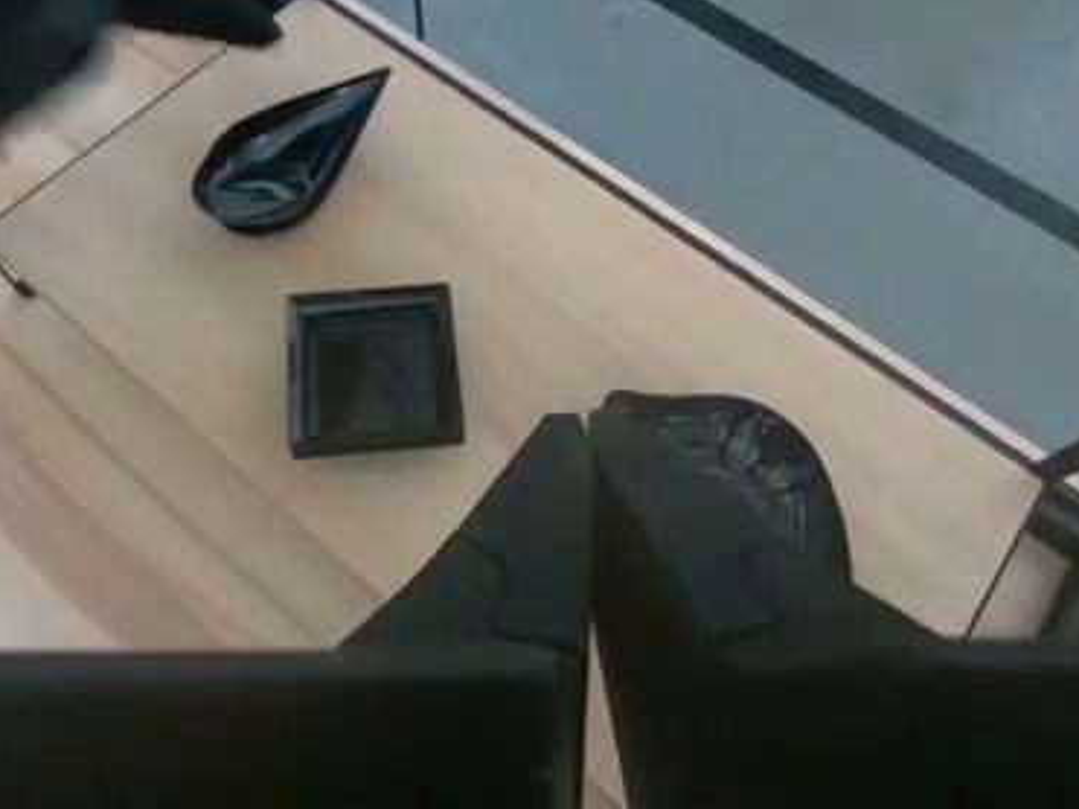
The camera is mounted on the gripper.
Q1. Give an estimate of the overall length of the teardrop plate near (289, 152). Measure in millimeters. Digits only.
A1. 94

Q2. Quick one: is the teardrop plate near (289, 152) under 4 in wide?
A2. Yes

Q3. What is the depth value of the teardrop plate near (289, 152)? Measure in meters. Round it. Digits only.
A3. 0.40

